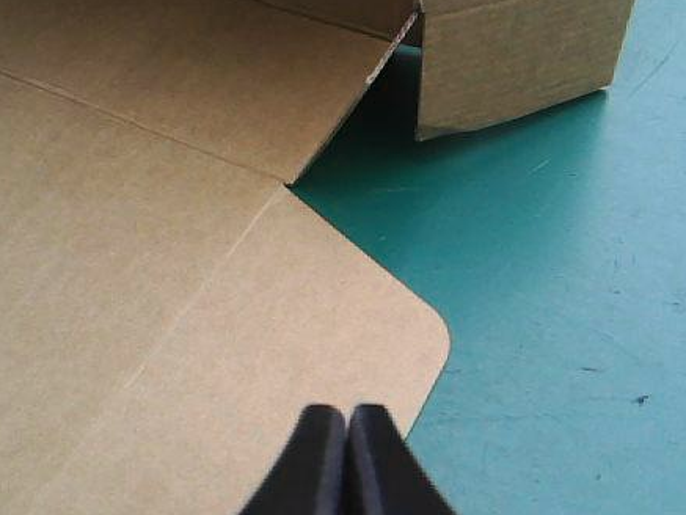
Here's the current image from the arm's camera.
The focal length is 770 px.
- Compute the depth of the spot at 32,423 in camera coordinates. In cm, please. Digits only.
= 27.5
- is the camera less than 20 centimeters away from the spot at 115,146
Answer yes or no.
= no
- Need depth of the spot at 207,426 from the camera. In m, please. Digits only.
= 0.271
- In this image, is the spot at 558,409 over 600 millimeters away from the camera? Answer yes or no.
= no
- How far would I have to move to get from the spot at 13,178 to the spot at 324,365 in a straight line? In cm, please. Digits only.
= 16.7
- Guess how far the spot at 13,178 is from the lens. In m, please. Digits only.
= 0.341
